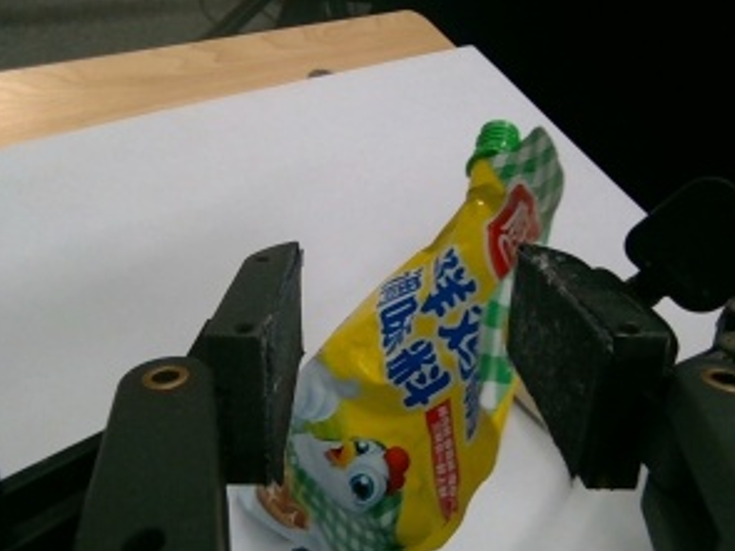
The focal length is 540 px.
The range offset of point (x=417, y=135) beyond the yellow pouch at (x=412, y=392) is 30.1 cm.
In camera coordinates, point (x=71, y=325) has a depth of 26.9 cm.
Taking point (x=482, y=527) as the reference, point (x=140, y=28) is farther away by 115.4 cm.
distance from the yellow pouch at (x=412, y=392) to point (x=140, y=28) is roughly 158.8 cm
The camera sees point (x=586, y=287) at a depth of 8.8 cm.
